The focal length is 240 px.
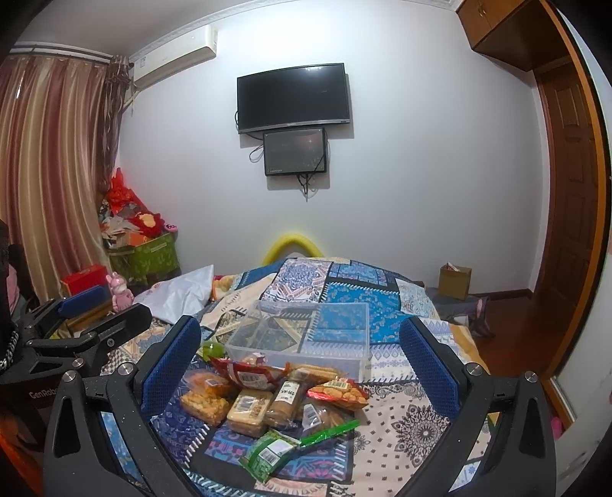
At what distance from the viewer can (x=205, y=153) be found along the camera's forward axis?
152.7 centimetres

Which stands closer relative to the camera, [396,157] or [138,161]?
[396,157]

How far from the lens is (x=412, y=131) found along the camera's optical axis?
124.3 cm

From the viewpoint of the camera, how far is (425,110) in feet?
3.85

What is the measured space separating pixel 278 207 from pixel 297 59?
1.09 meters

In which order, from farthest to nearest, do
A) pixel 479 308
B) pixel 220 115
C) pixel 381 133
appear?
pixel 220 115, pixel 381 133, pixel 479 308

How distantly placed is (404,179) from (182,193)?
1604mm

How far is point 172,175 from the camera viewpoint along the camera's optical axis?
5.310ft

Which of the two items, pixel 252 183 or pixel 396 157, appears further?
pixel 252 183

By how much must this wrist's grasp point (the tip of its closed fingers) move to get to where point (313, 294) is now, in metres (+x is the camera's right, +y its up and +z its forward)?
(0.041, -0.080, 0.536)

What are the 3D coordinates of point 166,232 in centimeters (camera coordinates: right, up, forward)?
(-105.2, 16.8, 166.8)

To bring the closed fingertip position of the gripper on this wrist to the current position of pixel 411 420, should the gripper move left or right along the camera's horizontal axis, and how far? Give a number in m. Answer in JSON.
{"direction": "right", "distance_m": 0.158}

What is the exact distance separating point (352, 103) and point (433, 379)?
1582mm

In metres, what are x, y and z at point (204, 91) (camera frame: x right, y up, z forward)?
(-0.717, 1.230, 1.380)

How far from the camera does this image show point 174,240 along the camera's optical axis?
177.6 centimetres

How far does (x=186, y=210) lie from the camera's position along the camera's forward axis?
1687 millimetres

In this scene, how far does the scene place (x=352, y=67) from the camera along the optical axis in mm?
1173

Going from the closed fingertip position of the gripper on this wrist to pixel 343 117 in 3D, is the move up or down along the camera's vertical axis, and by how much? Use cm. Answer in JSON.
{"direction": "up", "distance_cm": 85.9}

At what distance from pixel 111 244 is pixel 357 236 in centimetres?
178.4

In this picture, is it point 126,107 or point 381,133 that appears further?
point 126,107

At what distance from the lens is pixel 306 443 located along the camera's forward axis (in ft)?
0.72

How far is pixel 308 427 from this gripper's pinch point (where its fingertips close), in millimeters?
212

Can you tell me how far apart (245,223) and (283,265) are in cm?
90.5

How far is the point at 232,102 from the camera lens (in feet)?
4.53

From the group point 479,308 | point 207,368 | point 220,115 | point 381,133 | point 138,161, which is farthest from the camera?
point 138,161

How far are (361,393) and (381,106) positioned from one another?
1.54 metres

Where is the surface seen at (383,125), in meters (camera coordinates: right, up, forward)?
(0.530, 0.811, 1.269)
